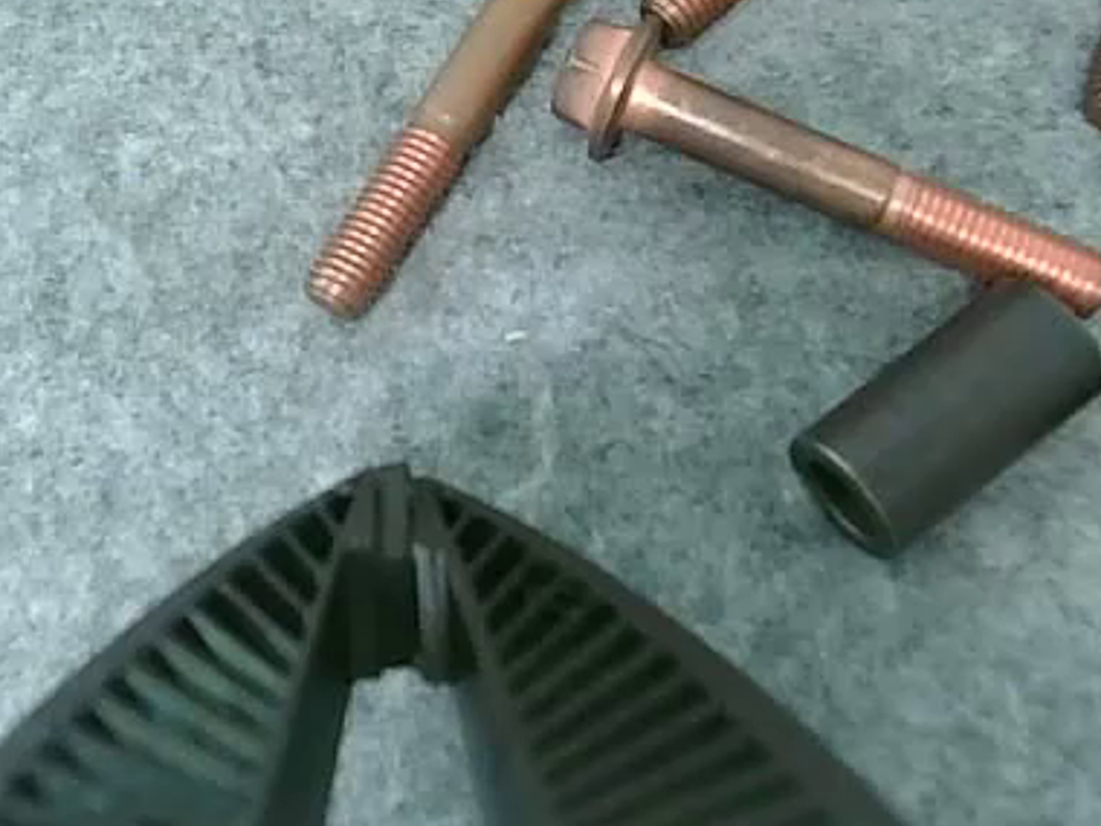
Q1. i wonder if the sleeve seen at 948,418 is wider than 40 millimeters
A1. nope

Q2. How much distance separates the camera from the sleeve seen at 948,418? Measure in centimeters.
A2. Maybe 15.0 centimeters.

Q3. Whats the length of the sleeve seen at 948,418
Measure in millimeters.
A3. Somewhere around 37 millimeters.

